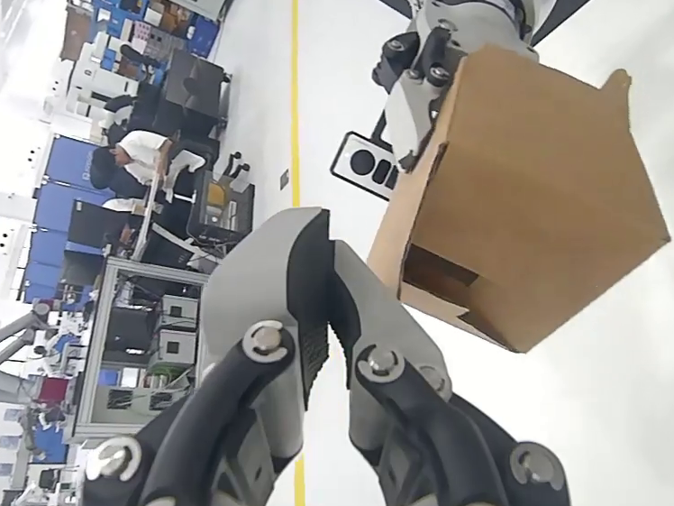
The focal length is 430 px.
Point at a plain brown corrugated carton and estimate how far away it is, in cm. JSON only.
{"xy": [528, 205], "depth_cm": 14.3}
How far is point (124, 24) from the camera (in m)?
5.975
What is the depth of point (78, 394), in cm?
272.0
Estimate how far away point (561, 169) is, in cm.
14.4
